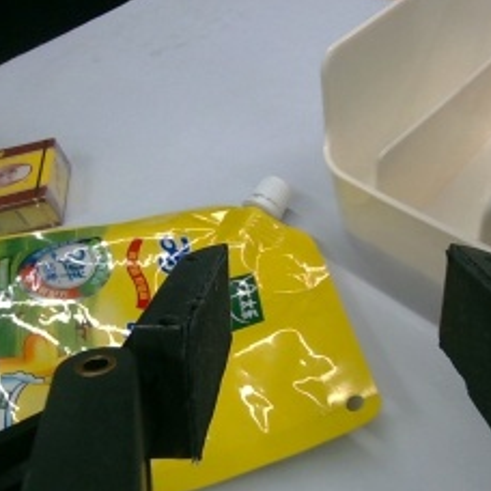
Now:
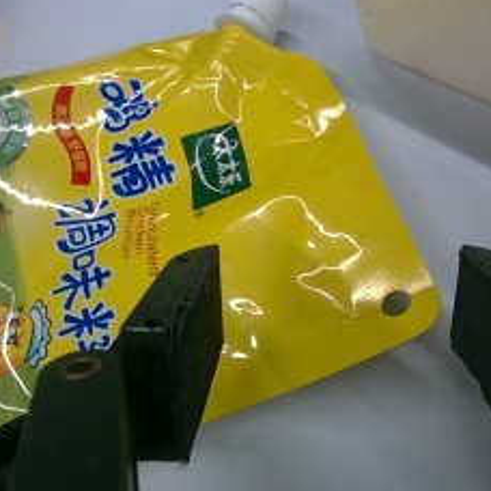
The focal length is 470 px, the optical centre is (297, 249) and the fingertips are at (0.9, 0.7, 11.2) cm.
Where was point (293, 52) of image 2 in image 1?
[294, 228]
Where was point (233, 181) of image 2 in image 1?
[252, 316]
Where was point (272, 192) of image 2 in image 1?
[278, 326]
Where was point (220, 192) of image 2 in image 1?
[243, 322]
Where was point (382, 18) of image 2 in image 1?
[353, 211]
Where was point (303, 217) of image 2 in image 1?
[299, 344]
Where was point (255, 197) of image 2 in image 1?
[267, 328]
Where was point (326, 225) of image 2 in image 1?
[313, 349]
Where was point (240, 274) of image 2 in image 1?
[256, 379]
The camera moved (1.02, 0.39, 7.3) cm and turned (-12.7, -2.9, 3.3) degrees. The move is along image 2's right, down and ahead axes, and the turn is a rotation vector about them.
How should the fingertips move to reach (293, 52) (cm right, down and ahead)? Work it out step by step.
Same point in image 1: (294, 228)
Lens distortion: small
With the camera's turn undone = (294, 228) rotated by (12.7, 2.9, -3.3) degrees = (314, 120)
Parallax in y = 120 - 52 = 68 px
Pixels from centre = 120 - 249 = -129 px
Depth = (focal length × move down - pixels from centre × move ahead) / parallax = (470 × 0.39 - (-129) × 7.3) / 68 = (183.3 - (-941.7)) / 68 = 1125 / 68 = 16.5 cm
Right of the camera = (x - centre x) × depth / focal length = (293 - 297) × 16.5 / 470 = -0.1 cm
Down from the camera = (y - centre y) × depth / focal length = (52 - 249) × 16.5 / 470 = -6.9 cm
From the fingertips = (right, down, depth) - fingertips = (-0.1, -6.9, 16.5) - (0.9, 0.7, 11.2) = (-1.0, -7.6, 5.3) cm
Between the fingers? no
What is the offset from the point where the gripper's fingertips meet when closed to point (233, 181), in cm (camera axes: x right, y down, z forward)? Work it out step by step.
Same point in image 1: (252, 316)
Lens distortion: small
With the camera's turn undone = (252, 316) rotated by (12.7, 2.9, -3.3) degrees = (277, 213)
Parallax in x = 277 - 233 = 44 px
Pixels from centre = 277 - 297 = -20 px
Depth = (focal length × move right - pixels from centre × move ahead) / parallax = (470 × 1.02 - (-20) × 7.3) / 44 = (479.4 - (-146)) / 44 = 625.4 / 44 = 14.2 cm
Right of the camera = (x - centre x) × depth / focal length = (233 - 297) × 14.2 / 470 = -1.9 cm
Down from the camera = (y - centre y) × depth / focal length = (181 - 249) × 14.2 / 470 = -2.1 cm
From the fingertips = (right, down, depth) - fingertips = (-1.9, -2.1, 14.2) - (0.9, 0.7, 11.2) = (-2.8, -2.8, 3.0) cm
Between the fingers? no
